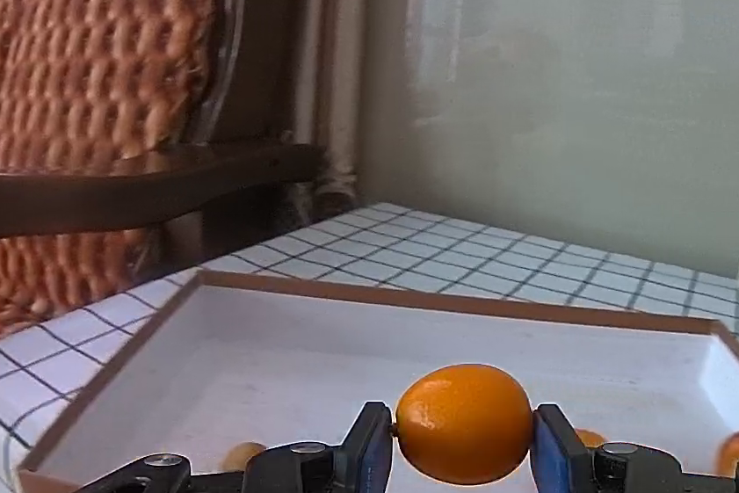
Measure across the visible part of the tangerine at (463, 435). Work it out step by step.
Real size ~ 2.6 cm
Endpoints: (463, 365), (463, 484)
Size in pixels = 484 - 365 = 119 px
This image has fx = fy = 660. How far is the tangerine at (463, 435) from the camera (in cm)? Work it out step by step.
Depth = focal length * real size / size in pixels = 660 * 2.6 / 119 = 14.4 cm
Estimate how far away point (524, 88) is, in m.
0.732
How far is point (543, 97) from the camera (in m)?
0.725
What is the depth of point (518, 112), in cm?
74.0
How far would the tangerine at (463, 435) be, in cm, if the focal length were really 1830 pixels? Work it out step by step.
Depth = focal length * real size / size in pixels = 1830 * 2.6 / 119 = 40.0 cm
